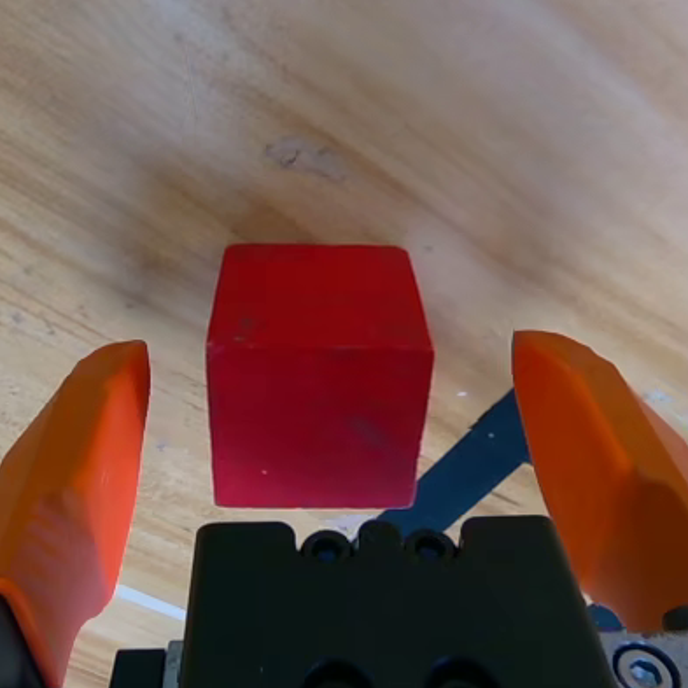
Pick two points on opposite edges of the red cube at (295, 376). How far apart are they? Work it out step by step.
Physical size ≈ 3.6 cm
Opposite edges: (207, 376), (429, 376)
Size in the image = 429 - 207 = 222 px
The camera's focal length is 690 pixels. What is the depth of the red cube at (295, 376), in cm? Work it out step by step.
Distance = focal length × physical size / size in the image = 690 × 3.6 / 222 = 11.2 cm
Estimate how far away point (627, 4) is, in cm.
12.5
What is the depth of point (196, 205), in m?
0.15
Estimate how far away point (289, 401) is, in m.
0.11
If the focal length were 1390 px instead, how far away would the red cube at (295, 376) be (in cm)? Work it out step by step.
Distance = focal length × physical size / size in the image = 1390 × 3.6 / 222 = 22.5 cm
